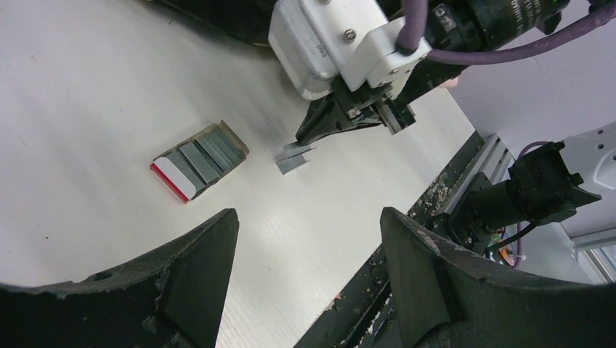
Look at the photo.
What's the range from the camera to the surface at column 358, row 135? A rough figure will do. ~40 cm
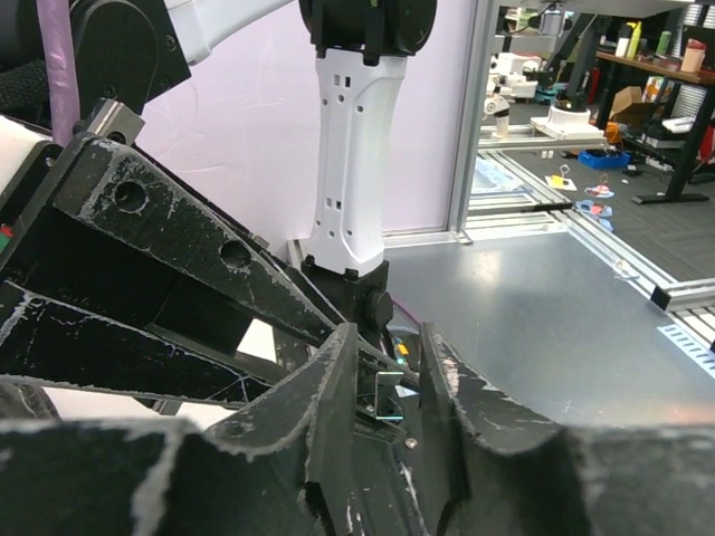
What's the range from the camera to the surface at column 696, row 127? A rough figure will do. ~296 cm
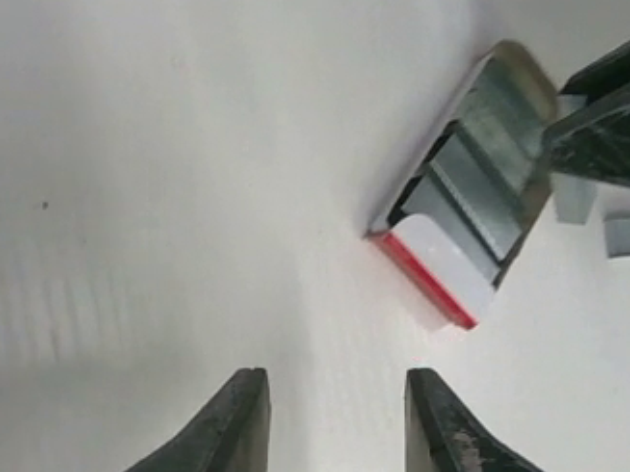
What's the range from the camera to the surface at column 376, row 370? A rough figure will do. ~21 cm
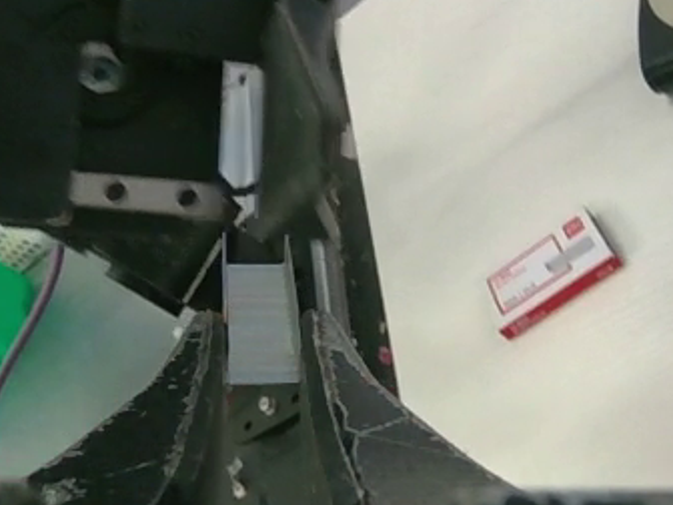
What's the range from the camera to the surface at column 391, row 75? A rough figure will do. ~65 cm
